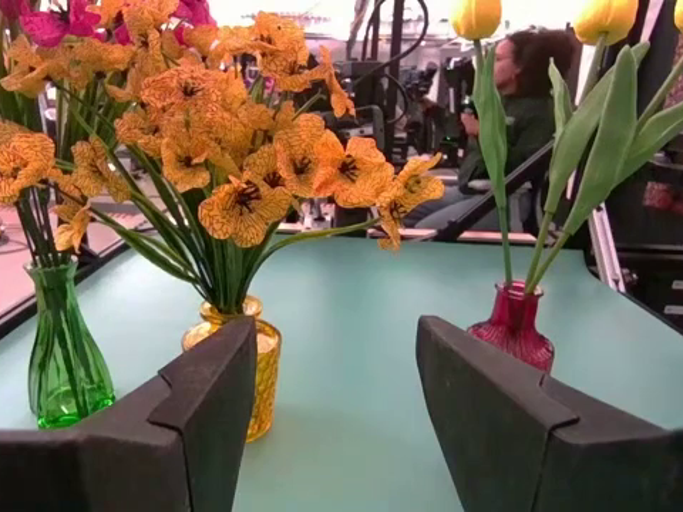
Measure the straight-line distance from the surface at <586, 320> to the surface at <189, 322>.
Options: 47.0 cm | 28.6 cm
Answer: 47.0 cm
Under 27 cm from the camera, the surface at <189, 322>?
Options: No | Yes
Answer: No
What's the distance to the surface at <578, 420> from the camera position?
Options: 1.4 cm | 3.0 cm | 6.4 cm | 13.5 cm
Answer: 6.4 cm
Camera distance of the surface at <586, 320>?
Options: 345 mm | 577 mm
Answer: 577 mm
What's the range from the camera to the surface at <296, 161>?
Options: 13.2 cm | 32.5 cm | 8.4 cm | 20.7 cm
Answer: 20.7 cm
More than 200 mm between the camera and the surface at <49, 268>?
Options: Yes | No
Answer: Yes
